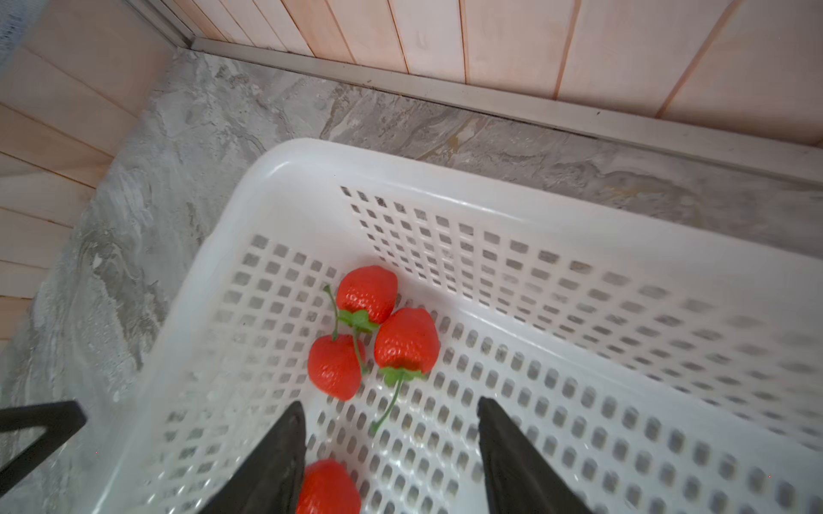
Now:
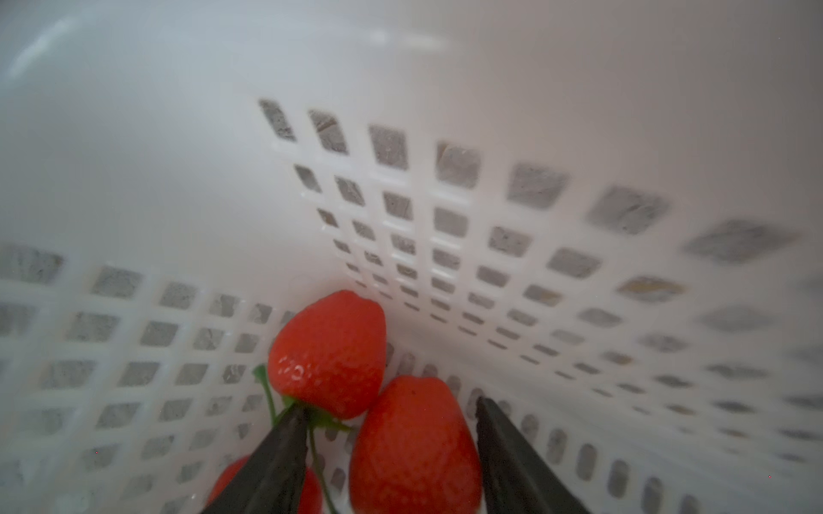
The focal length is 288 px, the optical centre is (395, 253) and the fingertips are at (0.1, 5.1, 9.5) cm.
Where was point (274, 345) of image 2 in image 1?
[338, 287]
